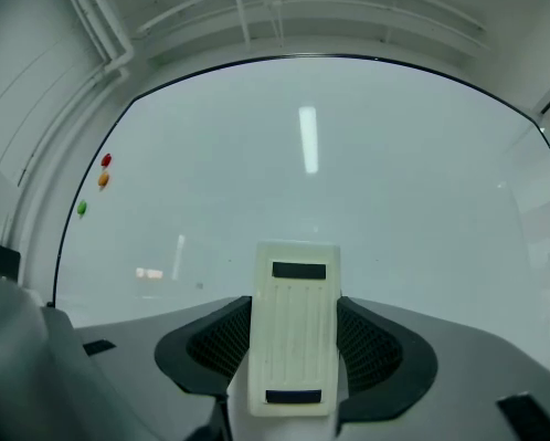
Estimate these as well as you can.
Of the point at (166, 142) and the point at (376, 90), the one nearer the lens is the point at (376, 90).
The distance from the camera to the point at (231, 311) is 7.9 cm.
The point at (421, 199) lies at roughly 11.4 cm from the camera.
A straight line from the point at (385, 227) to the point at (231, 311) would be 12.3 cm long.
